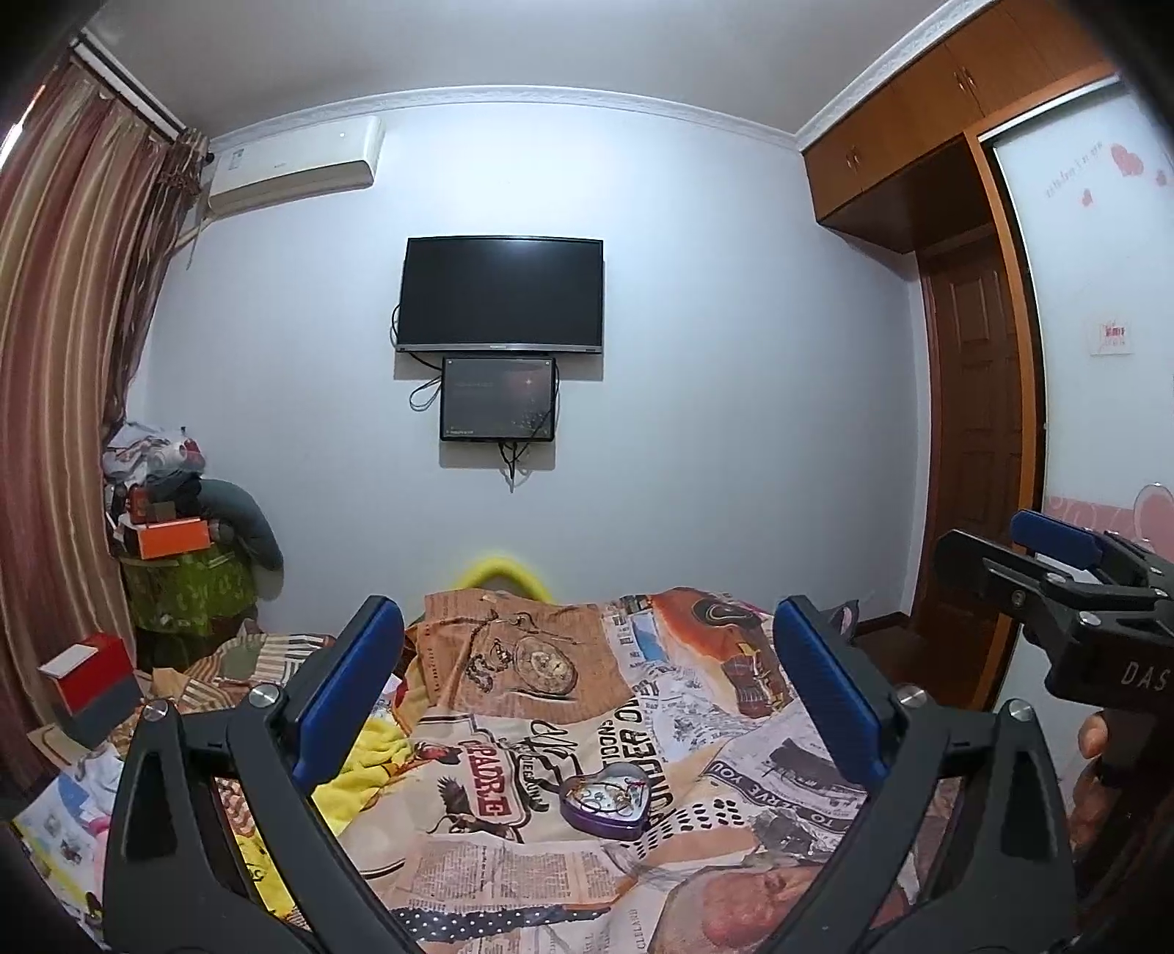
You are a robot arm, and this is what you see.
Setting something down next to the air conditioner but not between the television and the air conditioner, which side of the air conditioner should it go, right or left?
Left.

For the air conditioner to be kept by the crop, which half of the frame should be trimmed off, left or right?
Right.

